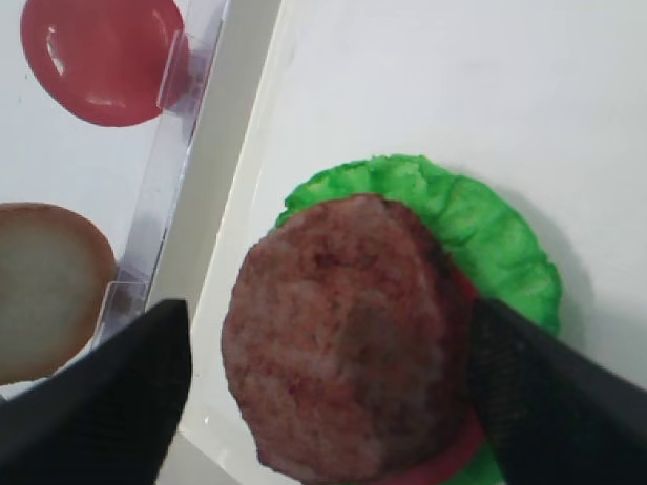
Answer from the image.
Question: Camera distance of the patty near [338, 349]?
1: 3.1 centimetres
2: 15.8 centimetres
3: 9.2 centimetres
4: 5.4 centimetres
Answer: 2

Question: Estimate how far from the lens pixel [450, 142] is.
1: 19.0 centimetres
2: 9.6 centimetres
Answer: 1

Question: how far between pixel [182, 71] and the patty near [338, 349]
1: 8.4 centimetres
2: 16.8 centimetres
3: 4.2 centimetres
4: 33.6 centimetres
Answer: 2

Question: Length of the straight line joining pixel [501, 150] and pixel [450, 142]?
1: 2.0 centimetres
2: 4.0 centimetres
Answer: 1

